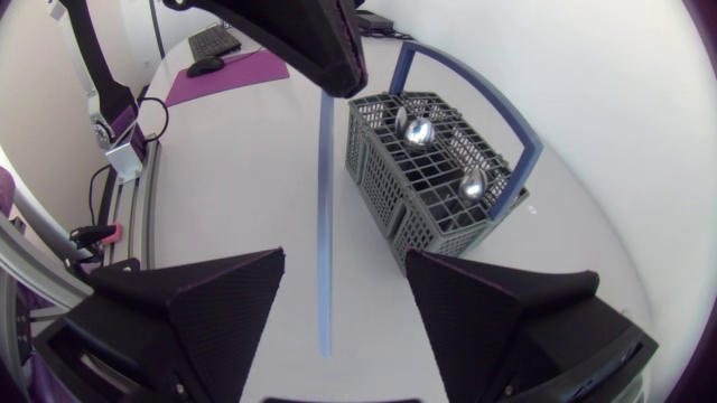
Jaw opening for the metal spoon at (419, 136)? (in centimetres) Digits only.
3.2
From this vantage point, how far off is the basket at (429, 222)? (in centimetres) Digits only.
21.7
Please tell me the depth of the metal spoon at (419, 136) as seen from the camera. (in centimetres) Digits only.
26.3
